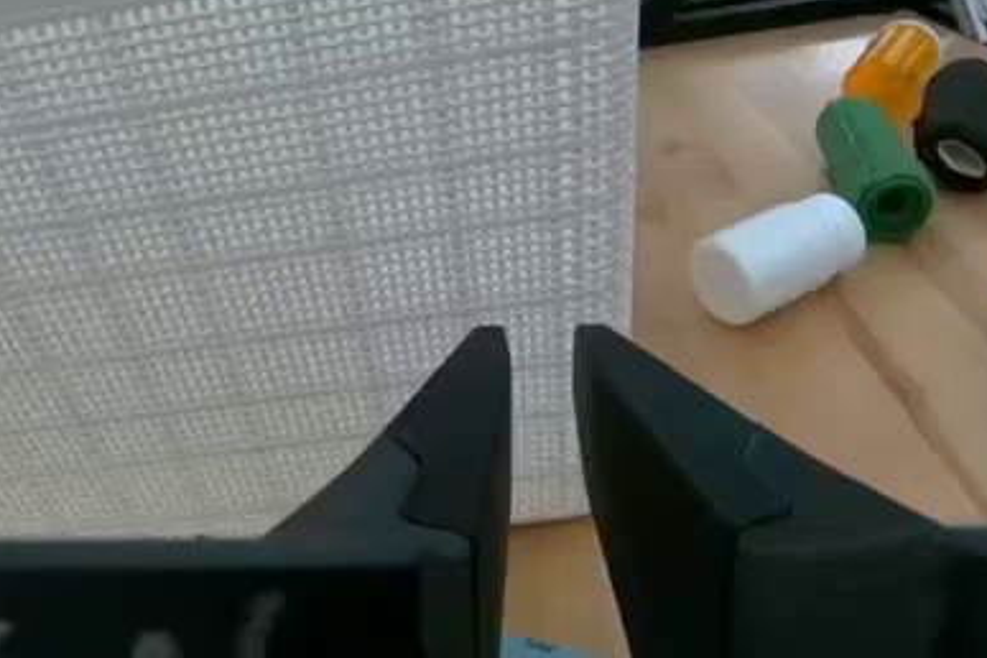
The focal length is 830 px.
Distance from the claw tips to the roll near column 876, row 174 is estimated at 0.33 metres.
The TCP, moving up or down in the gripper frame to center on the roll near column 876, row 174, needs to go 0.06 metres down.
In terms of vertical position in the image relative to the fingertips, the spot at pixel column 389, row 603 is further down.
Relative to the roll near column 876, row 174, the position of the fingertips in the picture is lower.
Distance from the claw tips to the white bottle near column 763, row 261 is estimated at 0.26 metres.
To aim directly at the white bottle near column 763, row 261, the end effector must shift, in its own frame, down.
